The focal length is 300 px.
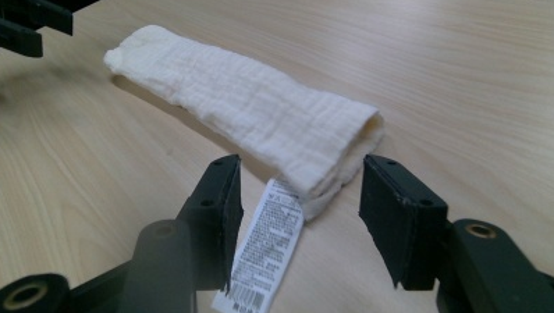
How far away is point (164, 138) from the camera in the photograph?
0.798 ft

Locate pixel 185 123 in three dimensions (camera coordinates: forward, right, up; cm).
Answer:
(25.1, -7.6, 2.8)

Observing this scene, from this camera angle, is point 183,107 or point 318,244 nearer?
point 318,244

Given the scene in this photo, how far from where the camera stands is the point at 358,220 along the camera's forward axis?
0.560ft

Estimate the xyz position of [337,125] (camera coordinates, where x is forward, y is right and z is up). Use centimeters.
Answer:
(18.8, 3.8, 1.9)

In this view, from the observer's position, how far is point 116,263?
0.18 m

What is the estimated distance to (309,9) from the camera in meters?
0.35

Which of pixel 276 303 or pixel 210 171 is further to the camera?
pixel 276 303

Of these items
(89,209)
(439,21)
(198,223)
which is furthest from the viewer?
(439,21)

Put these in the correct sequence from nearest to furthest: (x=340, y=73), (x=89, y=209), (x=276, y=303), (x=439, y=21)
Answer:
(x=276, y=303)
(x=89, y=209)
(x=340, y=73)
(x=439, y=21)

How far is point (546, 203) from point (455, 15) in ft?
0.68

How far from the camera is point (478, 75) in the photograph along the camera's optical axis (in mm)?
231

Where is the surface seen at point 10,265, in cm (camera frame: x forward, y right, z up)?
(19.0, -17.0, -6.9)

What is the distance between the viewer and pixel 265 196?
19.0cm

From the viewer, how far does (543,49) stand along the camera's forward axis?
23.8 cm

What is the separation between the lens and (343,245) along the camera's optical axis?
163mm

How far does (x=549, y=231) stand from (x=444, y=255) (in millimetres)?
128

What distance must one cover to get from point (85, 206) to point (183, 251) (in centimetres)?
18.9

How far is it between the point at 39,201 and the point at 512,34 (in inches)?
15.85

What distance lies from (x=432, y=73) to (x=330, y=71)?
0.266 feet

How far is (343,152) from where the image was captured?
0.18 m

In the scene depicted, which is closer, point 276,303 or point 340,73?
point 276,303

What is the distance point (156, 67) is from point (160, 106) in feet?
0.12
